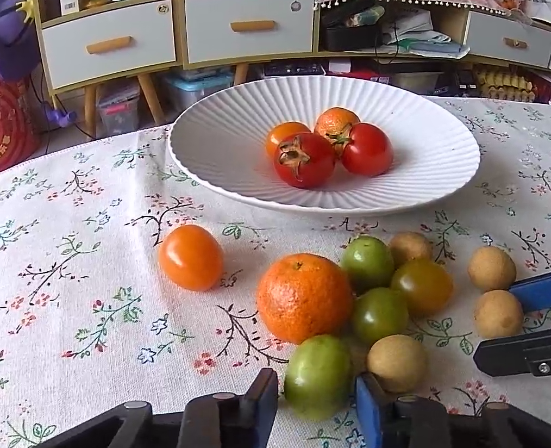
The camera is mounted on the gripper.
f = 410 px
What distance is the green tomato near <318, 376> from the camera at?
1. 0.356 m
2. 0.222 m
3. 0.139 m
3
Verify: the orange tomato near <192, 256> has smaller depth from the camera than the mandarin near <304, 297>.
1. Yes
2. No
2
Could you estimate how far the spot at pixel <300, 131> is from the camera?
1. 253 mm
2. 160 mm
1
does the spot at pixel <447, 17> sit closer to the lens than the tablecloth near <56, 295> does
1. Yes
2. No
2
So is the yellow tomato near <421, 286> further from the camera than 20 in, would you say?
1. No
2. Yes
1
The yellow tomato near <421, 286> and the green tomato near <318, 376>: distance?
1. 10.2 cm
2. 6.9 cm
2
